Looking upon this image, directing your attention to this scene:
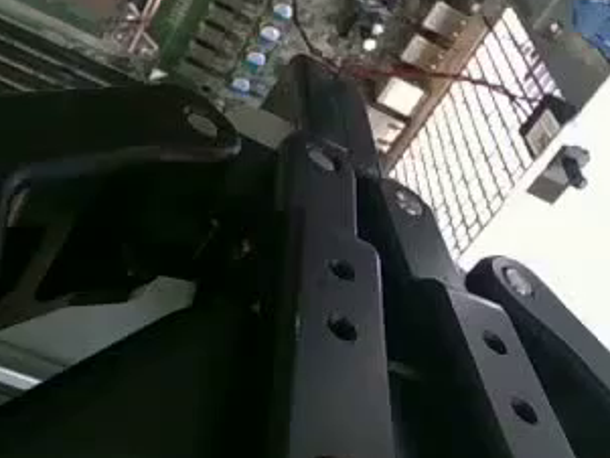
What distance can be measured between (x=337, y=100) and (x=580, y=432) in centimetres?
6.9

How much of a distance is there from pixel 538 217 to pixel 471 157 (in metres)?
0.047

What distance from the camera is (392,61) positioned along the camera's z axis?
35.1cm

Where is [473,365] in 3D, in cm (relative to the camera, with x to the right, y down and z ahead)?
(1.8, 1.4, 8.7)

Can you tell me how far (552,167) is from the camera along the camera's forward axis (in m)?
0.221

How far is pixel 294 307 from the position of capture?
0.082m

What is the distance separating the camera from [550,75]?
25.1cm

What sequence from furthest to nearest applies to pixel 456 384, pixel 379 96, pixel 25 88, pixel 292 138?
pixel 25 88
pixel 379 96
pixel 292 138
pixel 456 384

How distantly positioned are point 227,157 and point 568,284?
15.95 inches

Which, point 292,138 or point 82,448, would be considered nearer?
point 82,448

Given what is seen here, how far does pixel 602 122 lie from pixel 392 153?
0.148m

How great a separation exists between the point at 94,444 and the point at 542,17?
0.209 meters

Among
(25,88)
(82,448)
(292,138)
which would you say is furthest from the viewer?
(25,88)

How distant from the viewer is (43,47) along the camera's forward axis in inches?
13.94

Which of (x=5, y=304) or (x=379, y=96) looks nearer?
(x=5, y=304)

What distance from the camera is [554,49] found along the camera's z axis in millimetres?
259

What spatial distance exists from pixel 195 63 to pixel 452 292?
27.5 centimetres

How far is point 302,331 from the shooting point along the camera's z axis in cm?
7.9

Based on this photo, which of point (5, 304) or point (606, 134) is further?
point (606, 134)

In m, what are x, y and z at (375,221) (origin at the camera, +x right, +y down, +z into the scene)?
(0.011, -0.001, 0.121)

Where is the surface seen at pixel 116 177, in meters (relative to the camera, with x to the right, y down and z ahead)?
(-0.023, -0.006, 0.095)

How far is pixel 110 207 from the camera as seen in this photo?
9.8cm

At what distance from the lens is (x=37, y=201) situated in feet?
0.289
